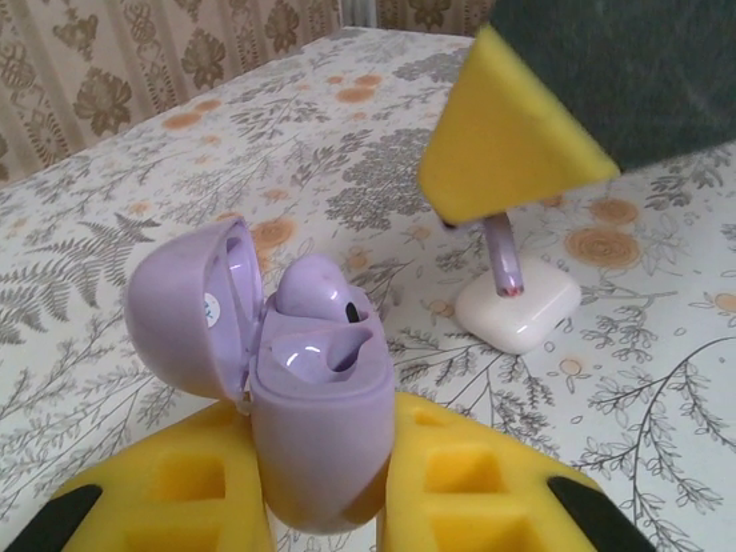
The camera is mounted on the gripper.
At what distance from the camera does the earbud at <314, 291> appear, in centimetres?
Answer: 8.9 cm.
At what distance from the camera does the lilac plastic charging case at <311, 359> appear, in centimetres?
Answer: 7.9 cm.
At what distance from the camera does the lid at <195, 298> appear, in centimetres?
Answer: 6.5 cm.
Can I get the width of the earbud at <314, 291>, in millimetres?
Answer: 12 mm.
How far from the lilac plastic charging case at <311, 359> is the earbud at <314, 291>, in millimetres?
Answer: 14 mm.
